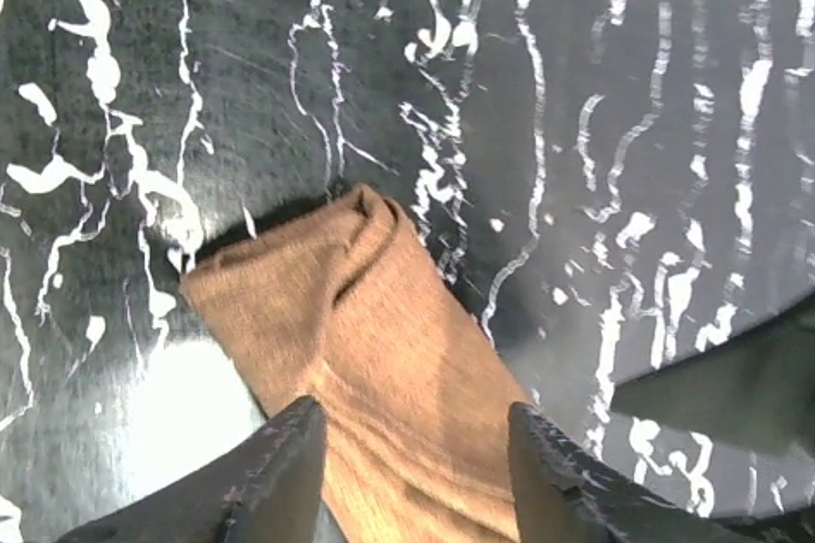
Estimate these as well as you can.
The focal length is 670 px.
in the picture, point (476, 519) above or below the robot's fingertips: Below.
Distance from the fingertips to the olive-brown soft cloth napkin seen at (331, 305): 8.1 cm.
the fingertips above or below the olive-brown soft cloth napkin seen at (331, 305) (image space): Below.
